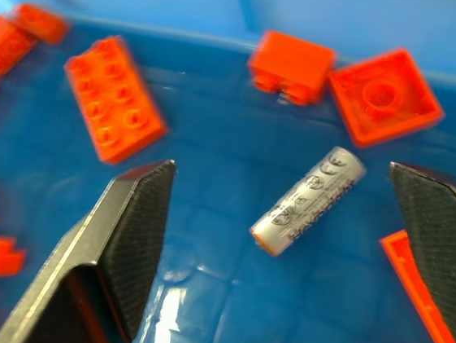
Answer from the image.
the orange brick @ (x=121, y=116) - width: 3.3 centimeters
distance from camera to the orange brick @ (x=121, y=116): 15.3 centimeters
